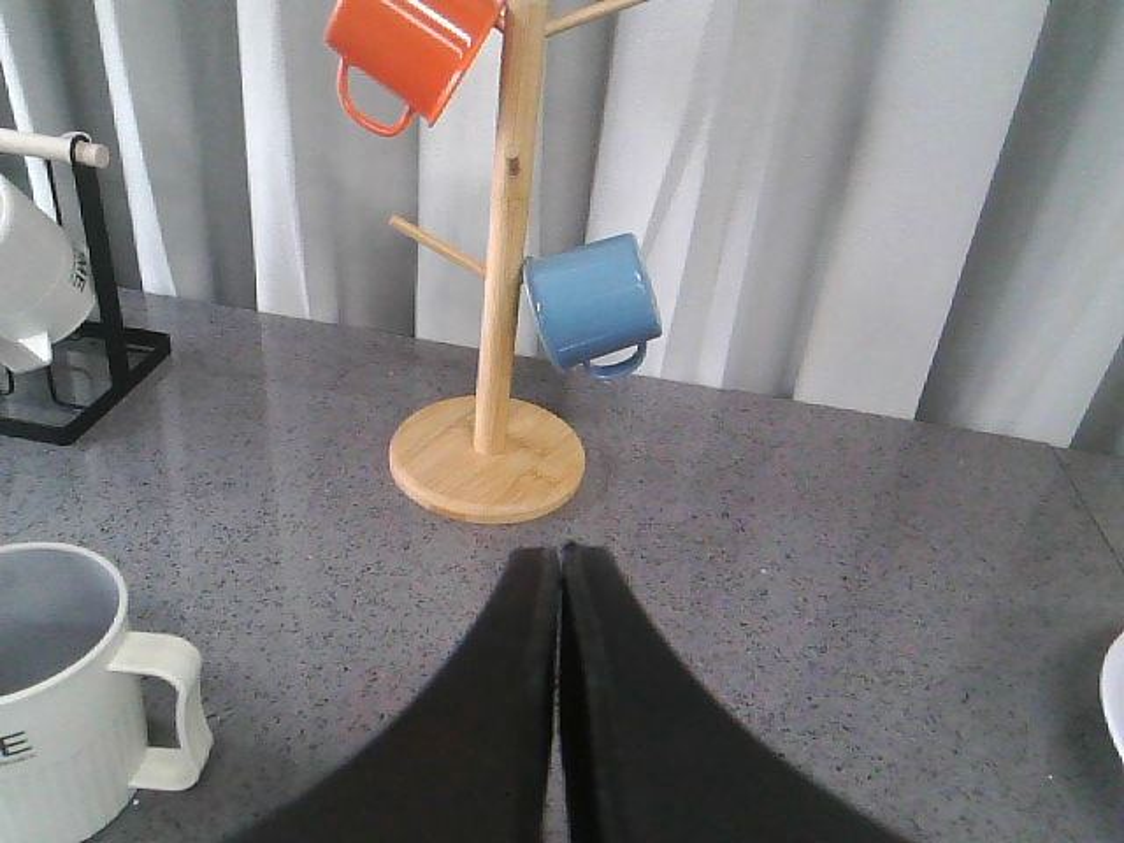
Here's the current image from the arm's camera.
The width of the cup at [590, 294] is 6.8 centimetres.
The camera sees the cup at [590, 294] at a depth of 49.1 centimetres.
